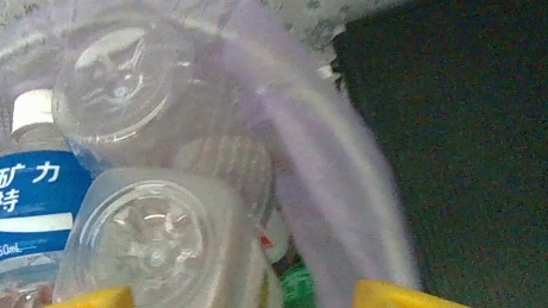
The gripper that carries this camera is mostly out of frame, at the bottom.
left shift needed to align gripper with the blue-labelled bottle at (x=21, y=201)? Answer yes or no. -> yes
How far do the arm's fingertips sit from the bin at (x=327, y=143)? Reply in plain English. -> Straight-line range from the fingertips to the bin at (x=327, y=143): 0.061 m.
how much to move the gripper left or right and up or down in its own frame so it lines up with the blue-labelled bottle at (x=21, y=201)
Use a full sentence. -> To center the blue-labelled bottle at (x=21, y=201) on the tool axis, the gripper moves 0.090 m left and 0.036 m down.
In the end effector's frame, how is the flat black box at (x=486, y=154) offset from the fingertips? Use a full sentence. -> In the end effector's frame, the offset from the fingertips to the flat black box at (x=486, y=154) is 0.182 m right, 0.089 m down and 0.229 m forward.
